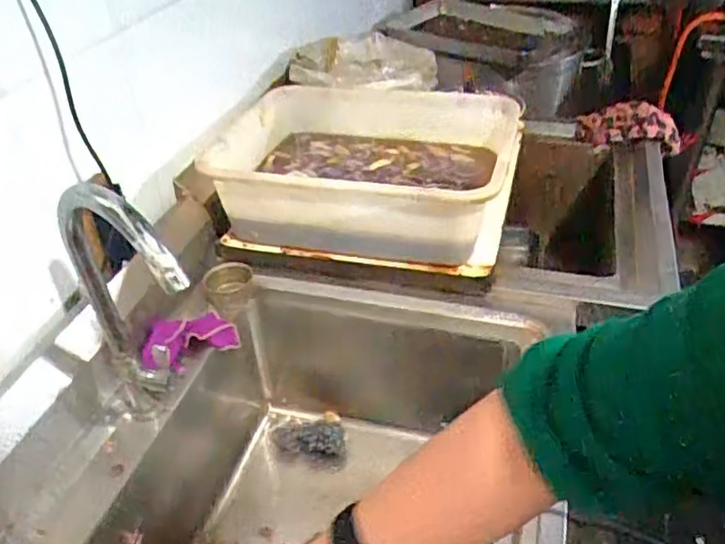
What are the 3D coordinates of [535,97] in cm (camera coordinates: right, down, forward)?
(45.0, -45.5, 166.5)

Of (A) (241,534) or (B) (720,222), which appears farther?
(B) (720,222)

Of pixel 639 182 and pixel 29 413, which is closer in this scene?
pixel 29 413

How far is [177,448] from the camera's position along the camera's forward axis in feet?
3.60

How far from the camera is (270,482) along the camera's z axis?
0.99m

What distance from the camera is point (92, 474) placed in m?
0.72

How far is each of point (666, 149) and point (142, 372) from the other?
3.392 feet

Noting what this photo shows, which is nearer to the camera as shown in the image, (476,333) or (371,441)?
(476,333)

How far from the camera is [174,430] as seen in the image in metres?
1.08

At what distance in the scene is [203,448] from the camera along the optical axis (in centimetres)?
111.4

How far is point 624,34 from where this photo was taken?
6.416ft

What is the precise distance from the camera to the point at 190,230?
1.04 m

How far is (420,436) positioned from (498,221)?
0.38m

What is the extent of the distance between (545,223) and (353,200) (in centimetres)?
60.1

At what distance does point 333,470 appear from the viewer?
1008mm

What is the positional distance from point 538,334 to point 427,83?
0.54m

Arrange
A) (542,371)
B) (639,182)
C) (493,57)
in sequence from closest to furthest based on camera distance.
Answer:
(542,371) < (639,182) < (493,57)

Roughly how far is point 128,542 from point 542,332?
1.929 feet

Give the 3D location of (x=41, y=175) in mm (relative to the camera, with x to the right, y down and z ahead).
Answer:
(-359, -108, 715)

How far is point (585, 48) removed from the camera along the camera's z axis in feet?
5.96

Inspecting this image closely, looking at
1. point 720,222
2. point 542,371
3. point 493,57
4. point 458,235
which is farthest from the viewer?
point 720,222

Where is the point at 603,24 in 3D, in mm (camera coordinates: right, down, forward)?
(720, -739, 1910)

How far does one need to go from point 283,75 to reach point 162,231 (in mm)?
399
